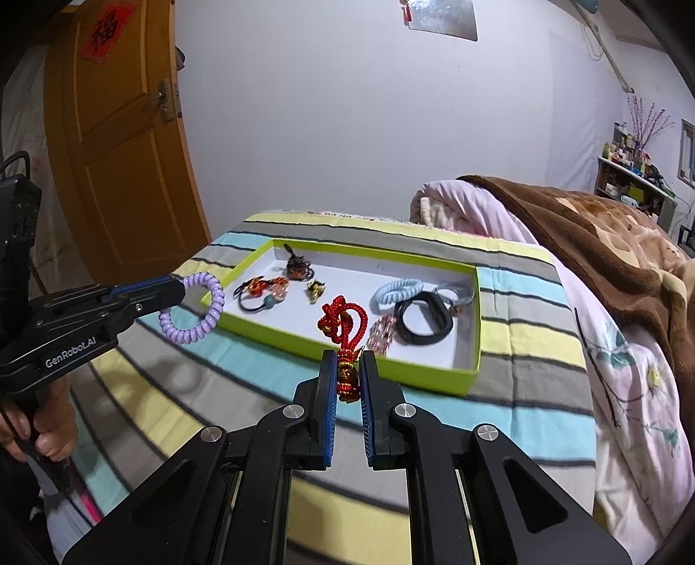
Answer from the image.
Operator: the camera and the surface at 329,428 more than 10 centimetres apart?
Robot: no
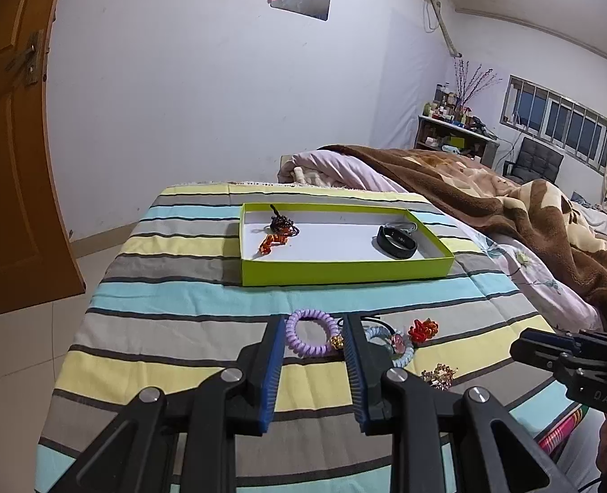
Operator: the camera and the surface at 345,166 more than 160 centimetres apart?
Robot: no
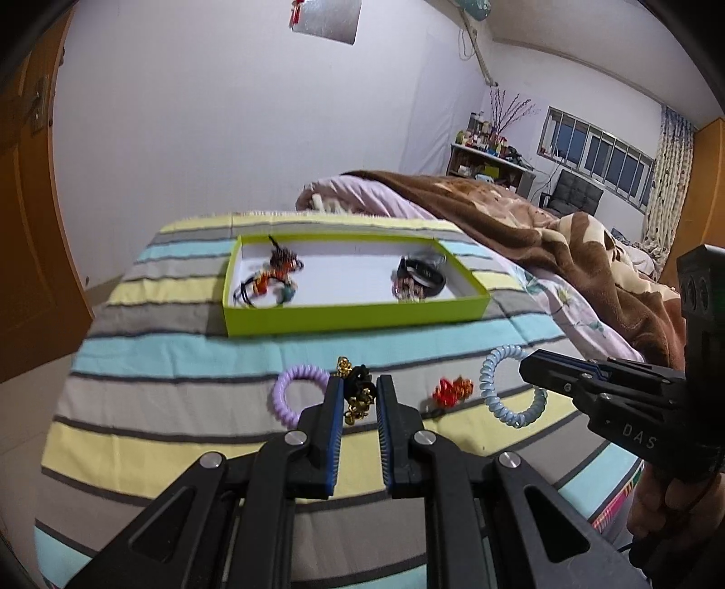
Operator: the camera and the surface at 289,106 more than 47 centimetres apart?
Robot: yes
